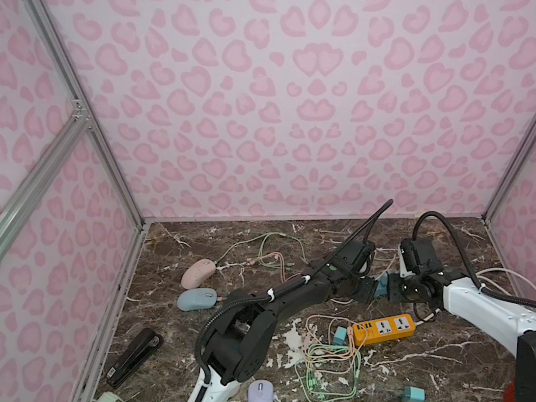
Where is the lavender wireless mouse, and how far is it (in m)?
(261, 392), 0.843 m
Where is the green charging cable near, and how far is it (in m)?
(300, 372), 0.902 m
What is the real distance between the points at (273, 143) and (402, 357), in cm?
68.5
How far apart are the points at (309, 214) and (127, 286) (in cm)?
61.9
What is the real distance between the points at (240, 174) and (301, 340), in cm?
53.8
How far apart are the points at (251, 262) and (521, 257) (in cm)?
83.0
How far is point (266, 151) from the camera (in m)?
1.09
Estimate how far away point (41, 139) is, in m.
0.83
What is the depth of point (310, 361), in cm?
90.5
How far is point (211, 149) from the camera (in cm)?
107.6
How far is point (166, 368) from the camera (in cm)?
91.5
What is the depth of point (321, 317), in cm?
99.9
